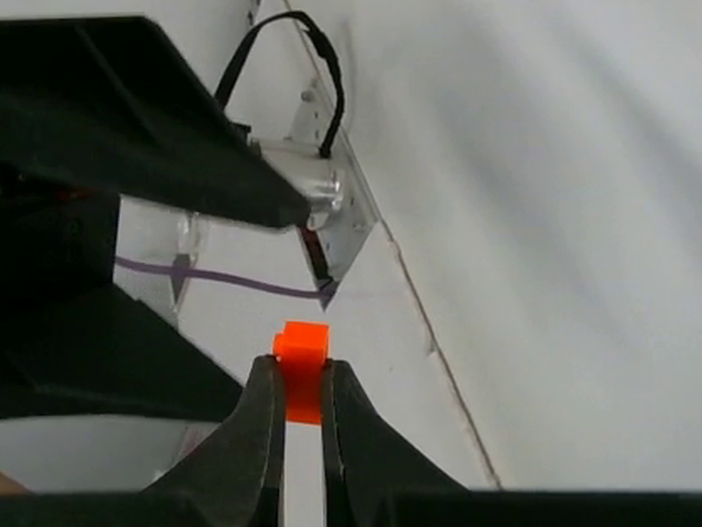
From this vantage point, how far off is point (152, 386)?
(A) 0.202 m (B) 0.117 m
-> A
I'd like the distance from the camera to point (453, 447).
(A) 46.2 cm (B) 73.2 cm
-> A
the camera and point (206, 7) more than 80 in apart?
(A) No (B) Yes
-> A
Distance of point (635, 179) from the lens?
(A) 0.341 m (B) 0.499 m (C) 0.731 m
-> A
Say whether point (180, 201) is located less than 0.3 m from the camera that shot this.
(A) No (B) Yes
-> B
